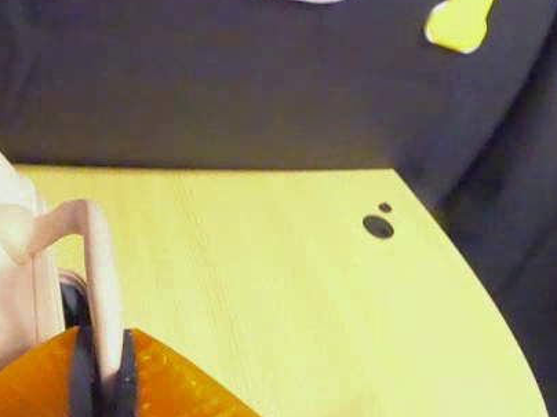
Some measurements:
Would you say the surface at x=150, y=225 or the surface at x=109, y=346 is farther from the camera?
The surface at x=150, y=225 lies farther out.

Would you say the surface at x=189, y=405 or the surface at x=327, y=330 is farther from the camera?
The surface at x=327, y=330 lies farther out.

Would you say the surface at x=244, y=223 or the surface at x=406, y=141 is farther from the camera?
The surface at x=406, y=141 lies farther out.

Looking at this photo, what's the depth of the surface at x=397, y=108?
I'd say 0.614 m.

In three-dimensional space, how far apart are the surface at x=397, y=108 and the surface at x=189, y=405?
Around 0.593 m, point to point.

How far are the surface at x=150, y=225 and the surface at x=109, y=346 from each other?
Best guess: 0.418 m.

